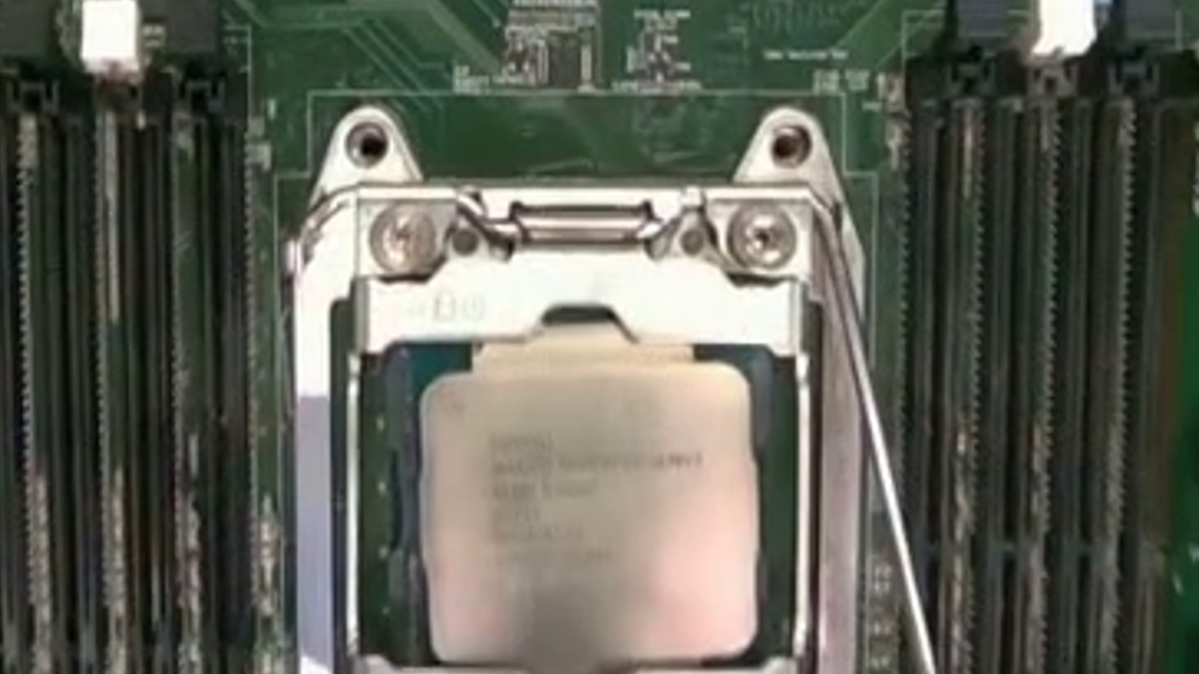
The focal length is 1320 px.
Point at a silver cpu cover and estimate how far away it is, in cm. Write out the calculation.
Pixel: (592, 487)
Edges: (295, 487), (863, 487)
Size in pixels = 863 - 295 = 568 px
Physical size ~ 7.6 cm
Distance = focal length * physical size / size in pixels = 1320 * 7.6 / 568 = 17.7 cm
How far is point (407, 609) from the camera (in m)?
0.173
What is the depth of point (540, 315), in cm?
16.9
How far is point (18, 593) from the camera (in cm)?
17.6
